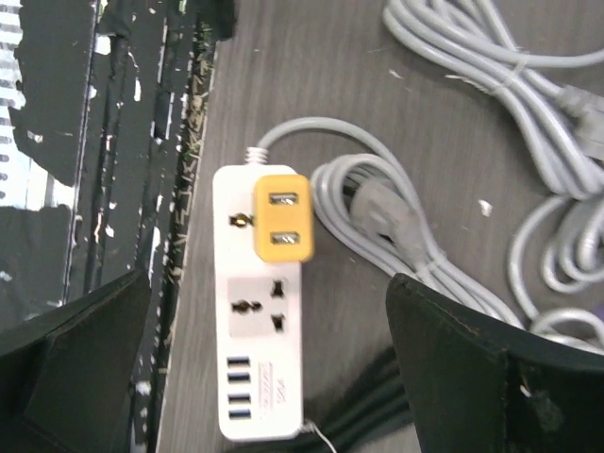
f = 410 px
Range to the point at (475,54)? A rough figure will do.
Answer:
24 cm
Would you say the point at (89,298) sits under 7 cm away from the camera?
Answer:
Nope
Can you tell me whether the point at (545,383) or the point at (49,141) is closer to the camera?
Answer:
The point at (545,383)
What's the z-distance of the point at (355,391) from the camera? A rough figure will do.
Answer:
26 cm
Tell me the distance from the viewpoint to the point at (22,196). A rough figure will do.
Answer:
23 cm
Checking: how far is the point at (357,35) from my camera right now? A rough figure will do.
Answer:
26 cm
